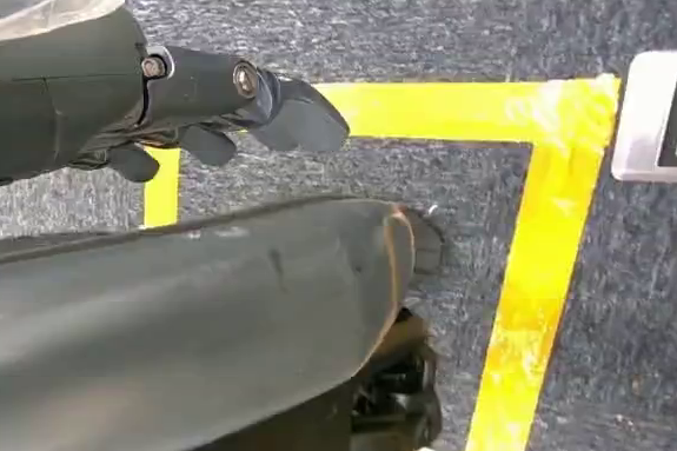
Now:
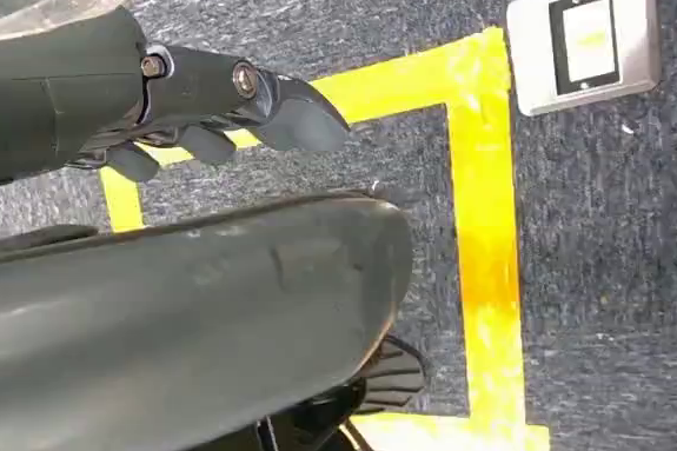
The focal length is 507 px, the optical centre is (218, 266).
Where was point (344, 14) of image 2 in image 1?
[451, 19]
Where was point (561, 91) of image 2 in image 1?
[662, 162]
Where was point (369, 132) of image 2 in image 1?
[442, 153]
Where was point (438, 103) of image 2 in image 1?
[525, 141]
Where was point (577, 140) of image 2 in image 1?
[662, 218]
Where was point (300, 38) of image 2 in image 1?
[396, 33]
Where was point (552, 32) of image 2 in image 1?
[674, 97]
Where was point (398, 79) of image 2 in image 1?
[489, 105]
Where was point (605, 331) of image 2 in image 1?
[626, 414]
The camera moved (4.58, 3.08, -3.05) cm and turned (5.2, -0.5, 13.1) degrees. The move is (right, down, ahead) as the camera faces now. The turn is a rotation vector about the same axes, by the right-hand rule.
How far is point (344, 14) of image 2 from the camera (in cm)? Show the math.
Match in image 1: (451, 19)
Lens distortion: small
Without the rotation = (451, 19) rotated by (-5.2, 0.5, -13.1) degrees = (392, 28)
Parallax in x = 392 - 344 = 48 px
Pixels from centre = 392 - 218 = 174 px
Depth = (focal length * move right - pixels from centre * move ahead) / parallax = (507 * 4.58 - 174 * (-3.05)) / 48 = (2322.06 - (-530.7)) / 48 = 2852.76 / 48 = 59.4 cm
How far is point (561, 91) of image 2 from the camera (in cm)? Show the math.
Match in image 1: (662, 162)
Lens distortion: too large to triangulate
Estimated depth: about 51.8 cm
